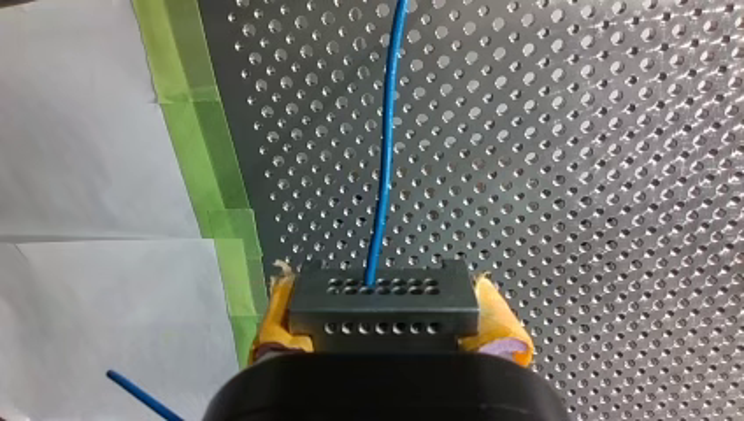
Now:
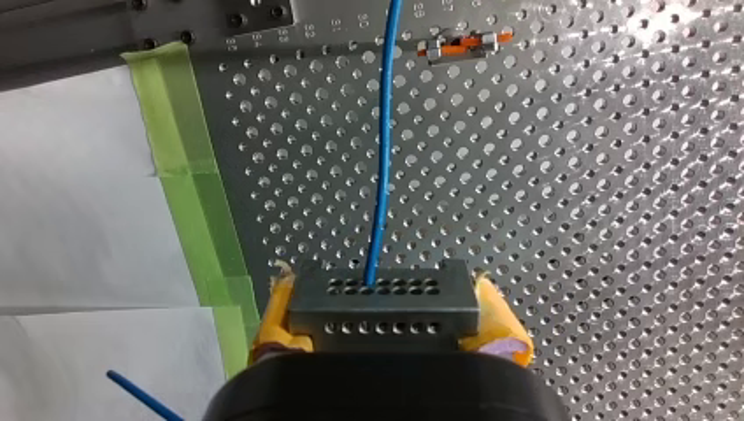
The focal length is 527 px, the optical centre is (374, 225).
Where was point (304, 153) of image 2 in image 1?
[309, 82]
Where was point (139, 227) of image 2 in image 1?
[139, 155]
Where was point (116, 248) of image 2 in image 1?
[116, 177]
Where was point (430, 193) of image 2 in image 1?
[438, 128]
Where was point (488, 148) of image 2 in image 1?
[499, 81]
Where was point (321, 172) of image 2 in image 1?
[327, 104]
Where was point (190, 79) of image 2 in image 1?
[192, 1]
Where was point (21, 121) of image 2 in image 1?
[17, 42]
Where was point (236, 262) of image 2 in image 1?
[237, 194]
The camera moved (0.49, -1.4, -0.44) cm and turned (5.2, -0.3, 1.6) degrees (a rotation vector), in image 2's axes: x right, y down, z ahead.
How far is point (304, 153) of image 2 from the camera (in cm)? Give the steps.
Match in image 1: (309, 82)
Lens distortion: small
With the camera's turn undone = (309, 82) rotated by (-5.2, 0.3, -1.6) degrees = (310, 134)
Shift in y = 134 - 153 = -19 px
Pixels from centre = 134 - 225 = -91 px
Depth = (focal length × move down - pixels from centre × move ahead) / shift = (527 × (-1.4) - (-91) × (-0.44)) / (-19) = (-737.8 - 40.04) / (-19) = -777.84 / (-19) = 40.9 cm
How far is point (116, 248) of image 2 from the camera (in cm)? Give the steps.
Match in image 1: (116, 177)
Lens distortion: small
With the camera's turn undone = (116, 177) rotated by (-5.2, 0.3, -1.6) degrees = (120, 232)
Shift in y = 232 - 248 = -16 px
Pixels from centre = 232 - 225 = 7 px
Depth = (focal length × move down - pixels from centre × move ahead) / shift = (527 × (-1.4) - 7 × (-0.44)) / (-16) = (-737.8 - (-3.08)) / (-16) = -734.72 / (-16) = 45.9 cm
